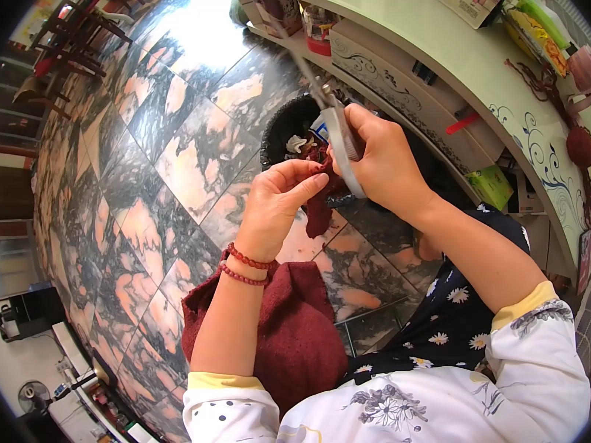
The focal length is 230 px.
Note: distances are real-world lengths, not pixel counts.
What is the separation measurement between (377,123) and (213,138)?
2.783 feet

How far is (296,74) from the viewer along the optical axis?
810mm

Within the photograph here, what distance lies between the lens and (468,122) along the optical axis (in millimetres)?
384

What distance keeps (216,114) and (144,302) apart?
108.2 centimetres

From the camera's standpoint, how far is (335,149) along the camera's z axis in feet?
0.638

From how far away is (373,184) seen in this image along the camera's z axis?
21.3cm

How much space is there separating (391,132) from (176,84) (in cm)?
129.4

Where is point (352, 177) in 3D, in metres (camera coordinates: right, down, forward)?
(0.053, -0.042, 0.207)

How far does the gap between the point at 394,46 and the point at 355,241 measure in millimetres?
618

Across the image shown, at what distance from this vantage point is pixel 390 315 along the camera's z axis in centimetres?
74.6

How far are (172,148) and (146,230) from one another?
43.9 cm

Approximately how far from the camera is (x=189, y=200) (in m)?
0.913

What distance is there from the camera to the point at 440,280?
1.227 ft

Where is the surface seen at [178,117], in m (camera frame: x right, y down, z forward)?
(-0.590, -0.518, 0.951)

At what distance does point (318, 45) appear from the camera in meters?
0.620

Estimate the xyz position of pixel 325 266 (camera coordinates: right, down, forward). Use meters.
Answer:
(0.105, 0.159, 0.784)

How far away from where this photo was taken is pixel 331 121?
18.9cm
